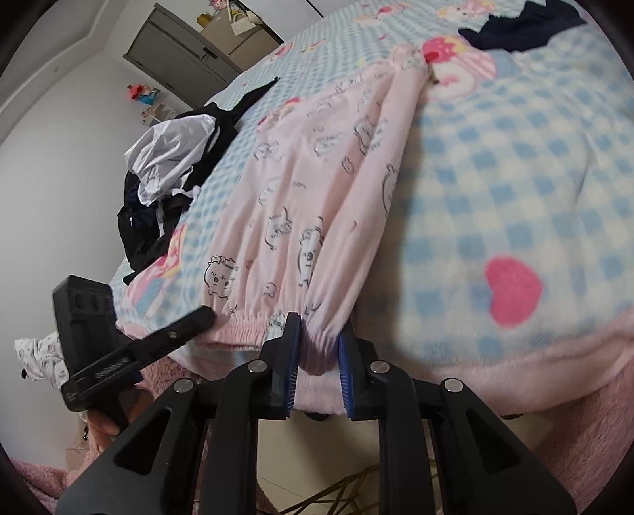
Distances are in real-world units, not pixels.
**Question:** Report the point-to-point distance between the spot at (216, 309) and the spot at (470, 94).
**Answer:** 298 mm

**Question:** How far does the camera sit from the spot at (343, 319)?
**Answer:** 113 mm

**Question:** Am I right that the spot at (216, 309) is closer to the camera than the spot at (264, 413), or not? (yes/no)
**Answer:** no

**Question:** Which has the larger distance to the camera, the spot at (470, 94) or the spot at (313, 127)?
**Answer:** the spot at (313, 127)

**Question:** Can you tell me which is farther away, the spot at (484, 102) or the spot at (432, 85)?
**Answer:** the spot at (432, 85)

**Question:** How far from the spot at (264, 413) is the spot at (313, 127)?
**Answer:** 284 mm

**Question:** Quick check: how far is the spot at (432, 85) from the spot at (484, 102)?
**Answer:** 73 mm

